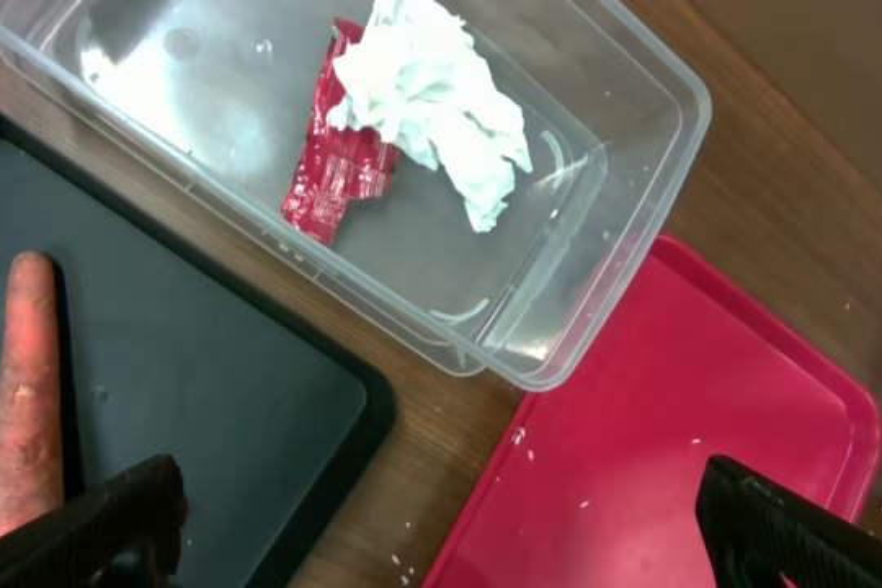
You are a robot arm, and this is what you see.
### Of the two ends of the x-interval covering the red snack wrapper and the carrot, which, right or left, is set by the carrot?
left

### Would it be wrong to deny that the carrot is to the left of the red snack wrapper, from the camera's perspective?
yes

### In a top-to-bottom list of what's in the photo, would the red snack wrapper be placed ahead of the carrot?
yes

